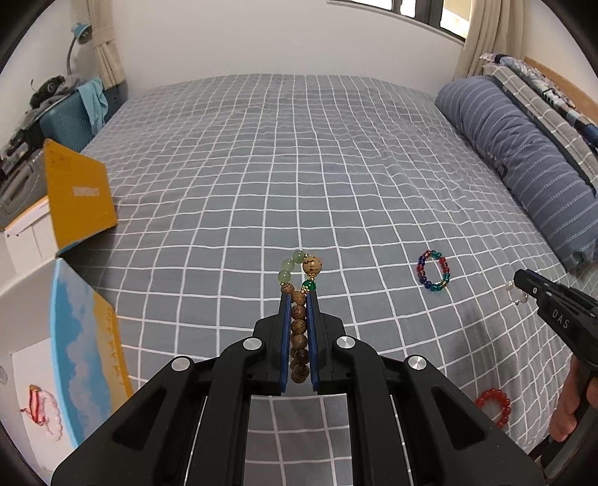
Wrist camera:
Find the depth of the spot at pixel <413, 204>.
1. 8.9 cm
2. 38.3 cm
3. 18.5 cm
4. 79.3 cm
2. 38.3 cm

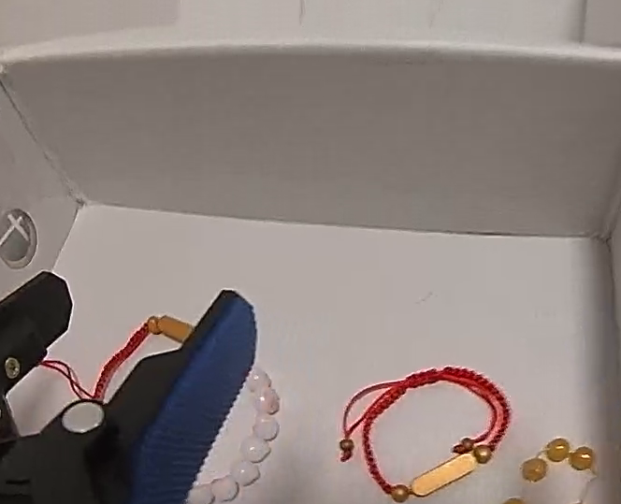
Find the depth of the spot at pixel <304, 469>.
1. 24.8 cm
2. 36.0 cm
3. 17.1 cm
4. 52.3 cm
1. 24.8 cm

